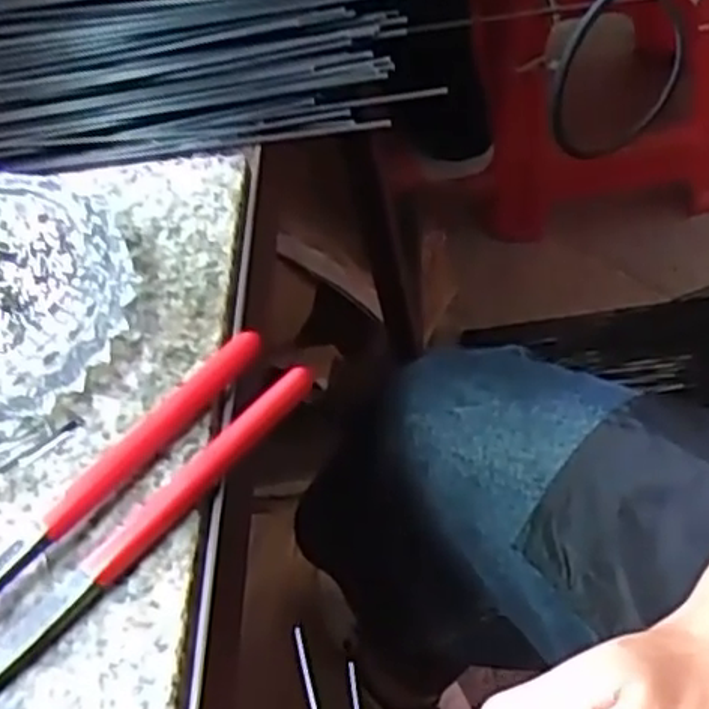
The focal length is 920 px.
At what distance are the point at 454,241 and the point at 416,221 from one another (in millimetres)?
107

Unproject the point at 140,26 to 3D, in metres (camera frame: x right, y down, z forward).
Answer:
(-0.113, -0.173, 0.511)

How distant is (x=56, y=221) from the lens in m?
0.414

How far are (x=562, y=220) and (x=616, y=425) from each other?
1.012m

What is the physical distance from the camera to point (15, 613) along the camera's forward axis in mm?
324

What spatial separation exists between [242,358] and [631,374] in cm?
99.6

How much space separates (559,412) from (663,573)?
0.098 meters

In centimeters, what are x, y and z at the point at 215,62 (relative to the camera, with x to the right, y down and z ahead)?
(-7.1, -14.9, 49.2)

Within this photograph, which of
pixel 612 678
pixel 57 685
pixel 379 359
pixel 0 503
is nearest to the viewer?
pixel 612 678

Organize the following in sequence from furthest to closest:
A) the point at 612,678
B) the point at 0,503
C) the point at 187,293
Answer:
the point at 187,293, the point at 0,503, the point at 612,678

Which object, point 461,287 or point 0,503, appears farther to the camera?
point 461,287

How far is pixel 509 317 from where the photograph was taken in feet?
4.443

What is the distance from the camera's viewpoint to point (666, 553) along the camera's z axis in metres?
0.428

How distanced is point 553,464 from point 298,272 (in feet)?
2.482

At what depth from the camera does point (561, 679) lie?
233mm

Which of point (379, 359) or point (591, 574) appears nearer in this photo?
point (591, 574)

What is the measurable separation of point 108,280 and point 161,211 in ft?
0.195

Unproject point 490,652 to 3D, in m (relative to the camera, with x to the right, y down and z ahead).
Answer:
(0.082, 0.180, 0.536)

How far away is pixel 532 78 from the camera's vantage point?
47.55 inches

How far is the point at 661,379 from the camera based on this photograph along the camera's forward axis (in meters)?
1.235

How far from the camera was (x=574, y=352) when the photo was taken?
4.364 ft

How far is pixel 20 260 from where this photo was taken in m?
0.416

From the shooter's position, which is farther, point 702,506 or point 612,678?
point 702,506
